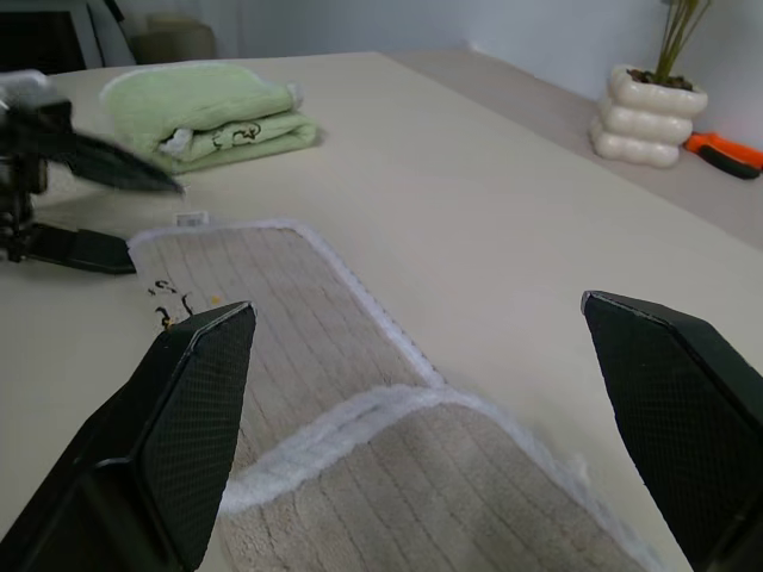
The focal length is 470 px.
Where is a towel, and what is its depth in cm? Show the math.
Location: (199, 113)
Edges: (116, 129), (298, 94)
Span in the image = sqrt((298 - 116)^2 + (129 - 94)^2) = 185 px
Real span ≈ 15.7 cm
Depth = focal length * real span / span in the image = 470 * 15.7 / 185 = 39.9 cm
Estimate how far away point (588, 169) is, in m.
0.486
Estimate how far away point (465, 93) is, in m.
0.631
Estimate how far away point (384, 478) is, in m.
0.192
